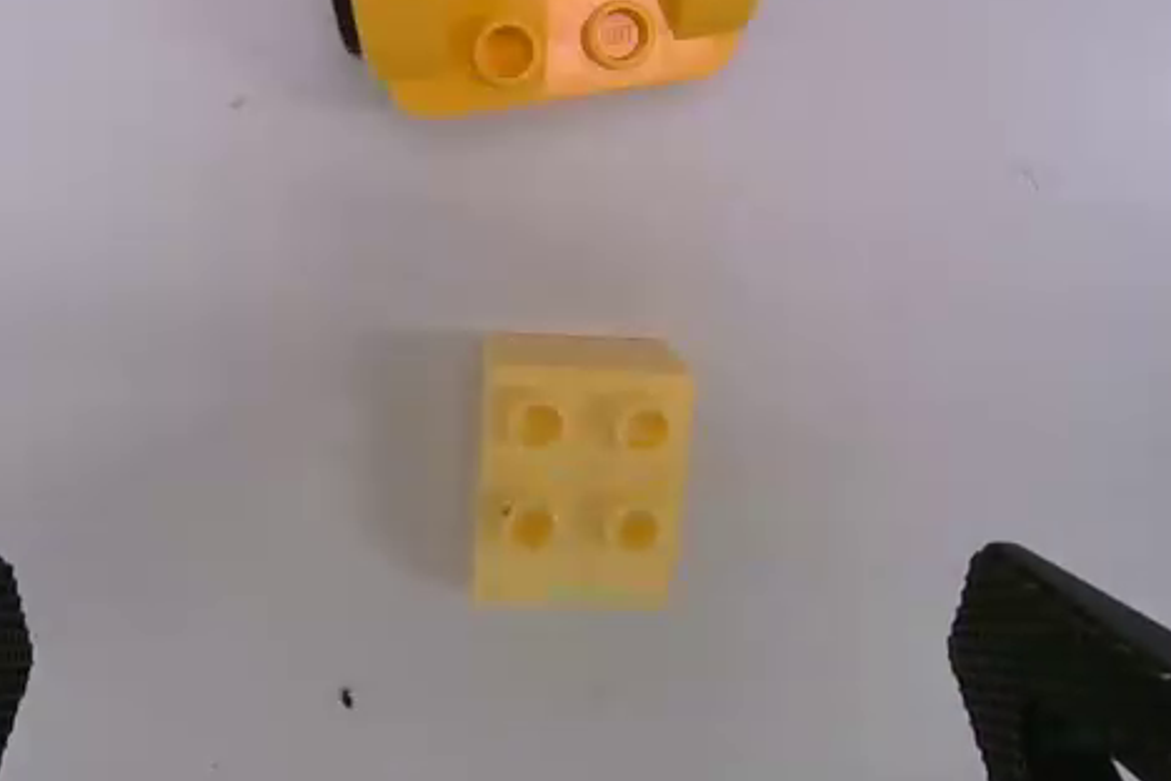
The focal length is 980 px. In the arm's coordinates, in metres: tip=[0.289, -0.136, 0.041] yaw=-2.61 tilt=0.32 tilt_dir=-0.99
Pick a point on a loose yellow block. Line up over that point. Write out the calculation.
Loose yellow block: at (581, 471)
Where the gripper would land: (498, 437)
Gap right in the image ≈ 0.013 m
Gap up in the image ≈ -0.006 m
Image right, in the arm's axes = (cos(yaw), sin(yaw)) = (cos(-2.61), sin(-2.61)) = (-0.862, -0.507)
Image up, in the arm's axes = (-sin(yaw), cos(yaw)) = (0.507, -0.862)
Move = gap right × image right + gap up × image up = 0.013 × (-0.862, -0.507) + (-0.006) × (0.507, -0.862) = (-0.014, -0.001) m
Target = tip + move = (0.289, -0.136) + (-0.014, -0.001) = (0.275, -0.137) m
Distance to move = √((-0.014)² + (-0.001)²) = 0.014 m
Already lined up (within 0.02 m)? 0.014 < 0.02, so yes
